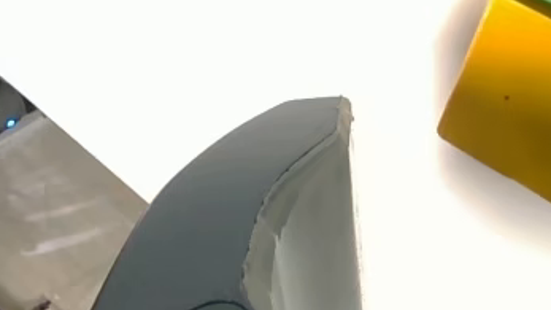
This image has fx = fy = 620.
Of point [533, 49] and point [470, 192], point [470, 192] is lower.
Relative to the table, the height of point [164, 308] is 118 mm.
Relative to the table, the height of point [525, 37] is 39 mm.
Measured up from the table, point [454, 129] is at 39 mm.
